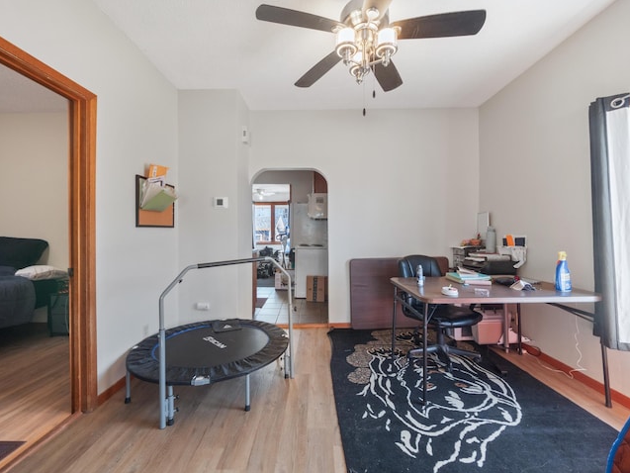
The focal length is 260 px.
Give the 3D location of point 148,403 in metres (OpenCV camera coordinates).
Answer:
(-1.23, 1.23, 1.93)

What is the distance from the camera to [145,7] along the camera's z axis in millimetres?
1848

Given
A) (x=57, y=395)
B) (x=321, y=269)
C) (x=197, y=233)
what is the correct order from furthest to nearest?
(x=321, y=269) → (x=197, y=233) → (x=57, y=395)

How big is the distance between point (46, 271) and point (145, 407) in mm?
2307

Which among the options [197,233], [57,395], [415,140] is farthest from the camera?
[415,140]

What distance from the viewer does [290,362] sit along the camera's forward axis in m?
2.22

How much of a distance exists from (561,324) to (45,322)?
5.62 m

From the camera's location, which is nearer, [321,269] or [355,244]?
[355,244]

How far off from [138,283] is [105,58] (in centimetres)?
175

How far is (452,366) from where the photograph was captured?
239 cm

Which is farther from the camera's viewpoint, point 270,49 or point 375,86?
point 375,86

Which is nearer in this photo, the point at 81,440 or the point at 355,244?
the point at 81,440

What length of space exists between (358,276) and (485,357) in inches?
59.6

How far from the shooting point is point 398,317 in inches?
131

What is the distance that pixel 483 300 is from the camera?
178 cm

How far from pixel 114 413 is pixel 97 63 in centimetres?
246

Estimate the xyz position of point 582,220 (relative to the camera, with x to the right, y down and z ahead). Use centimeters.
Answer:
(216, -13, 212)

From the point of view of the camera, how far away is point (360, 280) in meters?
3.33

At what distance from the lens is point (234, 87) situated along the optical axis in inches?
114

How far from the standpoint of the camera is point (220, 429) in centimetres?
166

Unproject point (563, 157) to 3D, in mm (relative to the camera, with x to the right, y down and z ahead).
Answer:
(2144, -679, 2262)

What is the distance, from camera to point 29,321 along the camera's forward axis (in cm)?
287

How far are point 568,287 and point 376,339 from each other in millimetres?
1776
